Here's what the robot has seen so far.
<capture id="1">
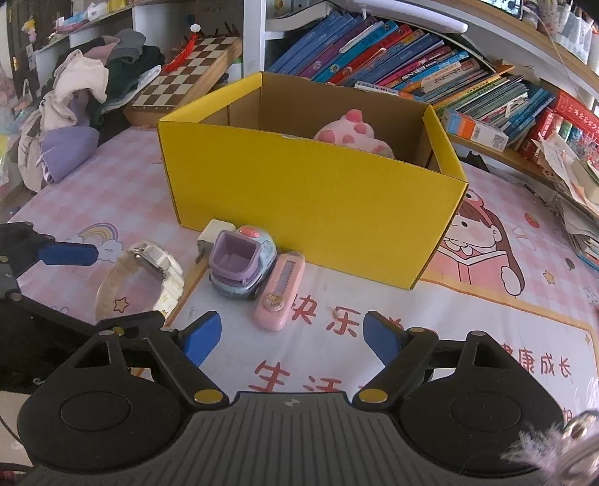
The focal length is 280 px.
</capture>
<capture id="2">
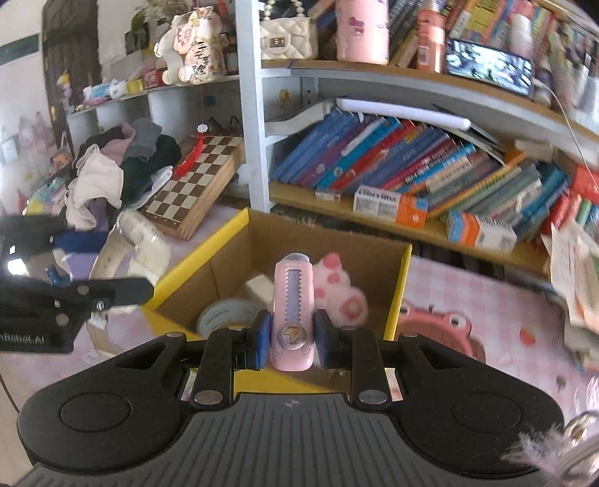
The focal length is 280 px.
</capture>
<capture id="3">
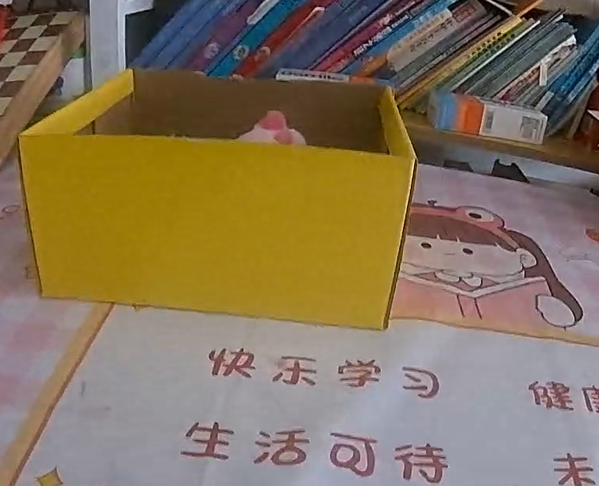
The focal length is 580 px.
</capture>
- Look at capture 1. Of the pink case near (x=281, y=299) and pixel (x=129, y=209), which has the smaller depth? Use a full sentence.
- From the camera's viewpoint, the closer of the pink case near (x=281, y=299) and pixel (x=129, y=209) is the pink case near (x=281, y=299).
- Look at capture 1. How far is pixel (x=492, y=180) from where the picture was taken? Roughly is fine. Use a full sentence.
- Looking through the camera, pixel (x=492, y=180) is about 0.42m away.
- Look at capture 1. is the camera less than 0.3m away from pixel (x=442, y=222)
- Yes.
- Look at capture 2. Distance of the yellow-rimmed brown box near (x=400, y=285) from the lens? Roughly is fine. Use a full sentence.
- From where the picture was taken, the yellow-rimmed brown box near (x=400, y=285) is about 0.27m away.
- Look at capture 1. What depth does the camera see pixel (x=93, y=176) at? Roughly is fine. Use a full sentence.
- The camera depth at pixel (x=93, y=176) is 0.35m.
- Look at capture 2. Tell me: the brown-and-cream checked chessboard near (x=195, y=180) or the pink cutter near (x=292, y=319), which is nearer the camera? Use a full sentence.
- Comparing the brown-and-cream checked chessboard near (x=195, y=180) with the pink cutter near (x=292, y=319), the nearer to the camera is the pink cutter.
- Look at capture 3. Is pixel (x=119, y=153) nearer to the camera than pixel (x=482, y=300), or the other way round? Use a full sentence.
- From the camera's viewpoint, the closer of pixel (x=482, y=300) and pixel (x=119, y=153) is pixel (x=119, y=153).
